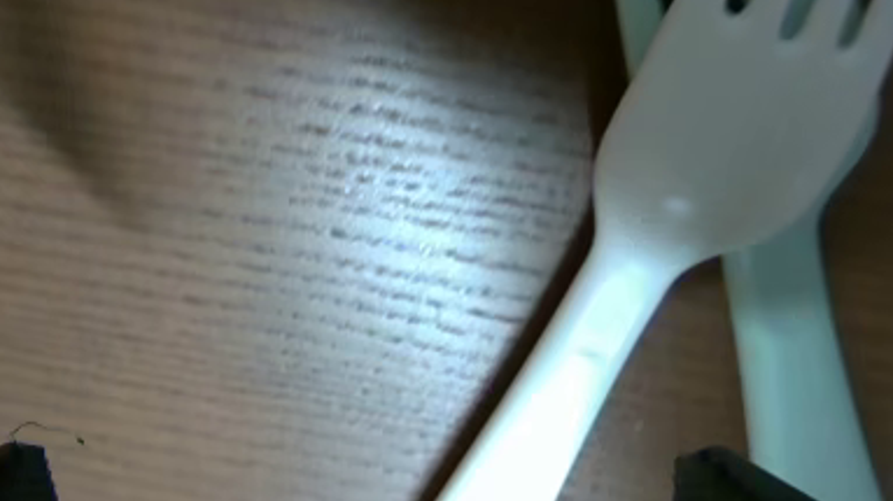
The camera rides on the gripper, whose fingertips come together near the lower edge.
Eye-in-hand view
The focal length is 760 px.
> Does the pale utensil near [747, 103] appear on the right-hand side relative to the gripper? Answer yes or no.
Yes.
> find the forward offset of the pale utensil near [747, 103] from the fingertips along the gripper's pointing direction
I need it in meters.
0.012 meters.
